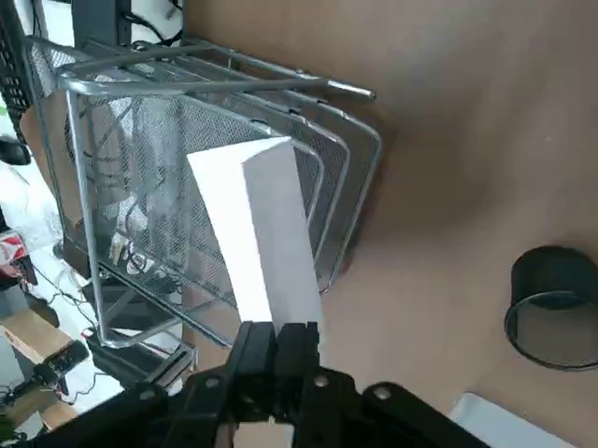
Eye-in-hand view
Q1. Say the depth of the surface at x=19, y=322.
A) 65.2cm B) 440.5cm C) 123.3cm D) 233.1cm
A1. C)

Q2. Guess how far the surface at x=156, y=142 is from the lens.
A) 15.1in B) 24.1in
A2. A)

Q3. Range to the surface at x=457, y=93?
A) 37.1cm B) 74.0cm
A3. A)

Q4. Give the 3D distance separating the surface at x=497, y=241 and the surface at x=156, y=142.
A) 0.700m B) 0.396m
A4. B)

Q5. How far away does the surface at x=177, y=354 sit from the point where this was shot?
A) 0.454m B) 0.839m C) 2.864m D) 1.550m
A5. B)

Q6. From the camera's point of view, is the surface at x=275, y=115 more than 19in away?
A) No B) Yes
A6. A)

